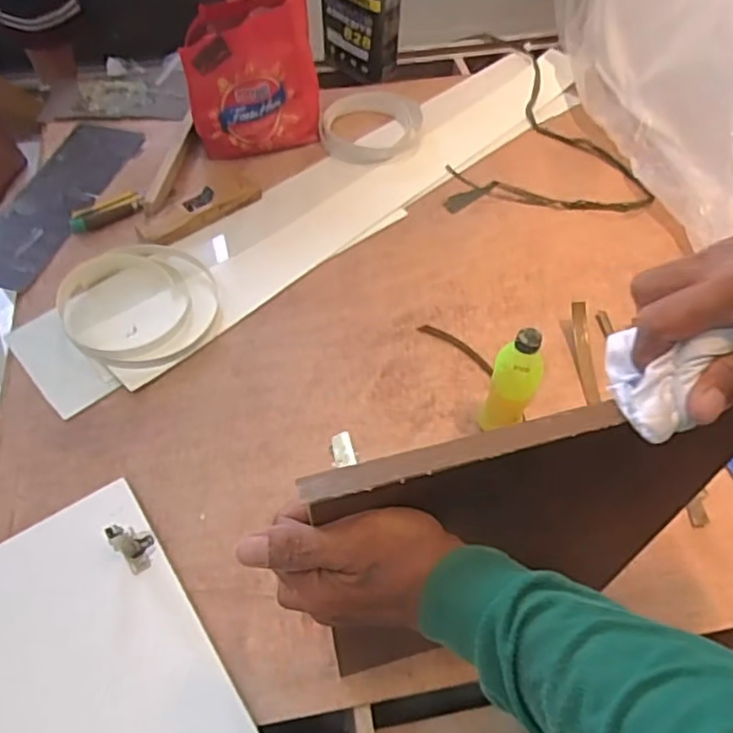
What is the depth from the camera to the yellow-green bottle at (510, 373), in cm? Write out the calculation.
Opposite edges: (531, 327), (502, 427)
Physical size parallel to the image plane ≈ 13.8 cm
Size in pixels = √((531 - 502)² + (427 - 327)²) = 104 px
Focal length ≈ 660 px
Distance from the camera = focal length × physical size / size in pixels = 660 × 13.8 / 104 = 87.6 cm
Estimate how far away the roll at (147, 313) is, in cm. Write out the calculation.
Opposite edges: (55, 303), (218, 303)
Physical size parallel to the image plane ≈ 26.7 cm
Size in pixels = 218 - 55 = 163 px
Distance from the camera = focal length × physical size / size in pixels = 660 × 26.7 / 163 = 108.1 cm
